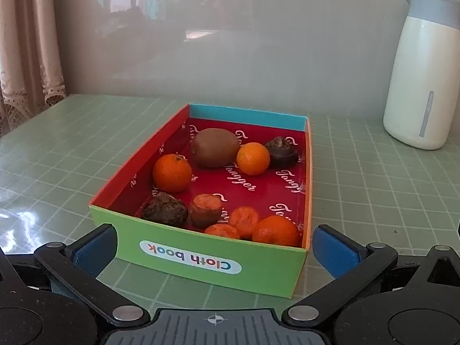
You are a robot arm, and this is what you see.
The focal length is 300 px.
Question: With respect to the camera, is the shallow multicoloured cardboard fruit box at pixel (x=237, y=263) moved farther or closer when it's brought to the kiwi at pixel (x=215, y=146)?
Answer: Farther

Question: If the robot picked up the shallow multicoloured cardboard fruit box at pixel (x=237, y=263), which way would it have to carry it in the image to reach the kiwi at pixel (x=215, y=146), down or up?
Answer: Up

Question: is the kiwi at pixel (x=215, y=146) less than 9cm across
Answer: Yes

